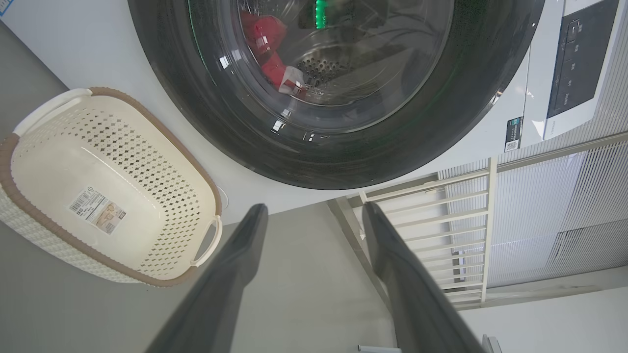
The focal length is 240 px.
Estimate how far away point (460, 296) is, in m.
2.909
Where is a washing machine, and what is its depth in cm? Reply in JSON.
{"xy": [326, 97], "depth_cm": 44.2}
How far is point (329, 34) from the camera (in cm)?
39.2
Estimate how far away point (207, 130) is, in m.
0.384
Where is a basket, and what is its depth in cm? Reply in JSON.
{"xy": [110, 196], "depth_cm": 44.0}
